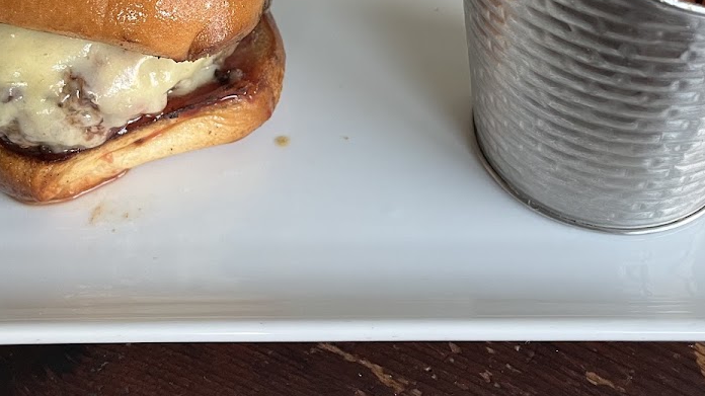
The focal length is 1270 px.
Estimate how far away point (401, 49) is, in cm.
38.7
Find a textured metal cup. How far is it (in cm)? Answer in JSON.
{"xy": [603, 66], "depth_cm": 29.5}
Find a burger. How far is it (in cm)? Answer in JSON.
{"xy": [112, 0], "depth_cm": 31.9}
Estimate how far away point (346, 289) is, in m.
0.316
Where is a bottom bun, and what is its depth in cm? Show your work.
Position in the image: (155, 131)
Endpoints: (2, 191), (284, 72)
Size in pixels = √((284 − 2)² + (191 − 72)²) = 306 px
Actual size ≈ 8.4 cm
Depth = focal length × actual size / size in pixels = 1270 × 8.4 / 306 = 34.9 cm
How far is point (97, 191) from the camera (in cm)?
34.8
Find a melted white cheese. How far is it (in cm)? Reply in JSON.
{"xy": [48, 78], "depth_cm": 33.2}
